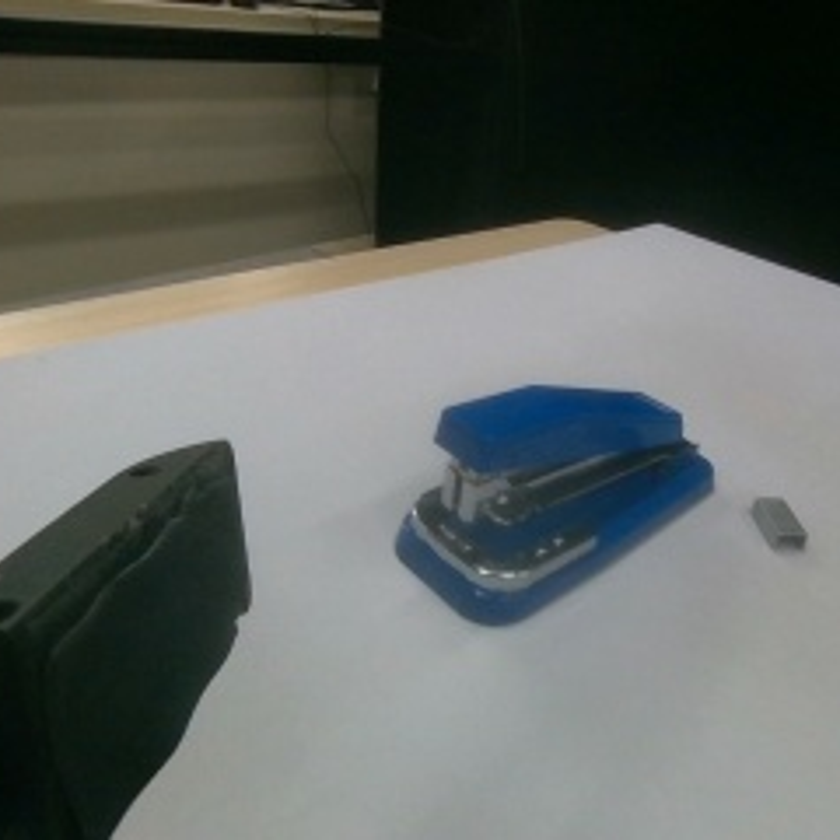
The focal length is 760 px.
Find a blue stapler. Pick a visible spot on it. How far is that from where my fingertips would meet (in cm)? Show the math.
Where the fingertips would meet: at (586, 470), depth ≈ 11.4 cm
Blue stapler: at (575, 470), depth ≈ 27.2 cm
Forward = object depth - fingertip depth = 27.2 - 11.4 = 15.8 cm
Right of the fingertips ≈ 1.0 cm
Down from the fingertips ≈ 1.0 cm
Total distance = √(forward² + right² + down²) = √(15.8² + 1.0² + 1.0²) = 15.9 cm
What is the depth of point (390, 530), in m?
0.28
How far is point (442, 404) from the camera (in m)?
0.36
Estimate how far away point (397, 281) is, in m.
0.49
